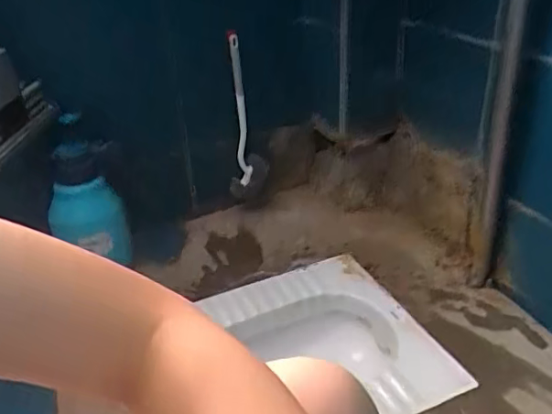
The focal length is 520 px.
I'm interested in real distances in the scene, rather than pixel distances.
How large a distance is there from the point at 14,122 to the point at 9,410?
0.456m

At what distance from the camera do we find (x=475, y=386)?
825mm

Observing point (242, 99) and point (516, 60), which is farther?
point (242, 99)

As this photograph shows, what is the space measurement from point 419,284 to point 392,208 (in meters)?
0.242

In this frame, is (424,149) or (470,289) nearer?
(470,289)

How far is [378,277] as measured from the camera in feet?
3.510

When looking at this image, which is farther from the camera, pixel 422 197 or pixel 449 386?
pixel 422 197

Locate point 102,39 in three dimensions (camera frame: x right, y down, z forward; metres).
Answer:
(-0.281, -0.270, 0.830)

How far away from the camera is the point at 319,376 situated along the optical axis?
324 millimetres

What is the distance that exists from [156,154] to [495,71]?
737 millimetres

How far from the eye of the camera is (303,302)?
102.9cm

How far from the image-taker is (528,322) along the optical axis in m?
0.929

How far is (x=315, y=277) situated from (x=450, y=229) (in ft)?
1.010

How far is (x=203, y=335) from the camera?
0.245m

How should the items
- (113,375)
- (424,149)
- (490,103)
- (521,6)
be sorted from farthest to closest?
1. (424,149)
2. (490,103)
3. (521,6)
4. (113,375)

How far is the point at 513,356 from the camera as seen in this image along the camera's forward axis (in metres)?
0.870

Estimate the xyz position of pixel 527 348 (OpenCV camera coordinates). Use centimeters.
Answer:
(40.9, 23.0, 88.1)

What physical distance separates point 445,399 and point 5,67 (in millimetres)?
850

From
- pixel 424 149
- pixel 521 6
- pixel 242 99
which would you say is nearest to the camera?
pixel 521 6

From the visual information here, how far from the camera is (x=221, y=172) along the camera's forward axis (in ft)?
4.053

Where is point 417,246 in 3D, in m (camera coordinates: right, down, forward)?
(0.315, 0.089, 1.189)

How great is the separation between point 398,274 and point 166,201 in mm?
624

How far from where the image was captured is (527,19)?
79.0 centimetres
